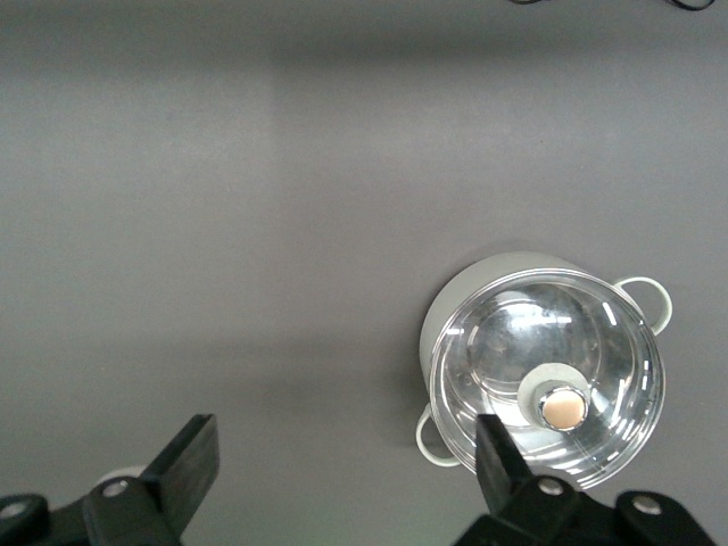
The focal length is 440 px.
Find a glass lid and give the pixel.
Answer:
(545, 381)

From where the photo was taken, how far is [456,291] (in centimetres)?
50.2

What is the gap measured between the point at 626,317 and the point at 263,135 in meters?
0.473

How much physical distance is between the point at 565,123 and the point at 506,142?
75 millimetres

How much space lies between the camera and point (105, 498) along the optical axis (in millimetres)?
104

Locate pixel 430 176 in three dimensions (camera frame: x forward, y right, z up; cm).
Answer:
(55.7, 8.0, 12.4)

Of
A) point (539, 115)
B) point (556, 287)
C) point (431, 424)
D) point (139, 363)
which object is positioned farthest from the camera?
point (139, 363)

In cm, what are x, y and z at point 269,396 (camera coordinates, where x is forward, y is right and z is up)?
(61.5, -13.7, -17.0)

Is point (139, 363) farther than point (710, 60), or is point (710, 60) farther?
point (139, 363)

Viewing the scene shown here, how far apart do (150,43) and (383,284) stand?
428 millimetres

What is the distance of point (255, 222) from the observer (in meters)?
0.579

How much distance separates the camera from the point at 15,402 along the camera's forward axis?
63.8 centimetres

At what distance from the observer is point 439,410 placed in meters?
0.470

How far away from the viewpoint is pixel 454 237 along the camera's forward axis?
567 mm

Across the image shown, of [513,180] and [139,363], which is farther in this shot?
[139,363]

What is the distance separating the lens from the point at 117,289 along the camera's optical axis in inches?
23.81

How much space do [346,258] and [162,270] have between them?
0.253 metres

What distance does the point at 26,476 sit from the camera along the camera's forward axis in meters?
0.655
